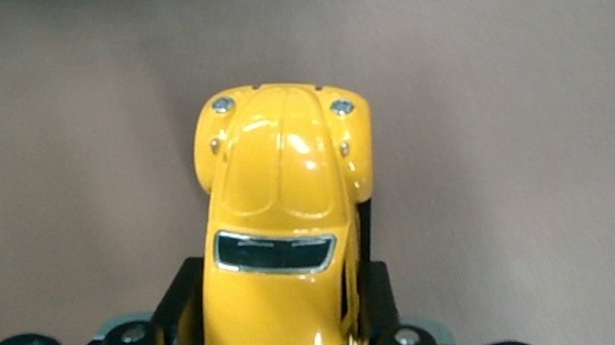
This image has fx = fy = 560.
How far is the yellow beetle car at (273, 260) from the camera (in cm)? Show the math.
Real span ~ 3.9 cm
Endpoints: (204, 260), (358, 260)
Apparent span = 358 - 204 = 154 px
Distance = focal length * real span / apparent span = 560 * 3.9 / 154 = 14.2 cm
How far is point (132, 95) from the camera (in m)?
0.230
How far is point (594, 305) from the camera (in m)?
0.228
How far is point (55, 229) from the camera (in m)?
0.240
